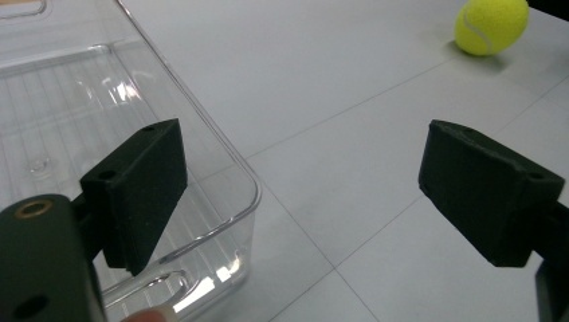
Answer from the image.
**I need the actual distance from point x=419, y=73 to point x=256, y=271, not the on-screen one. (in centimeters)**
around 26.1 cm

**Estimate, in the real 3D scene, the distance from point x=397, y=222 to point x=364, y=65. (in centimeters)**
around 17.9 cm

**closer one? point x=419, y=73 / point x=165, y=102**
point x=165, y=102

**Is point x=364, y=65 farther from the camera than point x=420, y=298, or is it the other way around?**
point x=364, y=65

**Checking: how far is point x=397, y=222 from my camera right now in centimeters?**
around 18.5 cm

**Could you estimate how far point x=256, y=271 is from the camera in centimeters?**
around 15.5 cm

**Distance from camera to point x=181, y=73: does it exceed 10 cm? (yes/no)**
yes

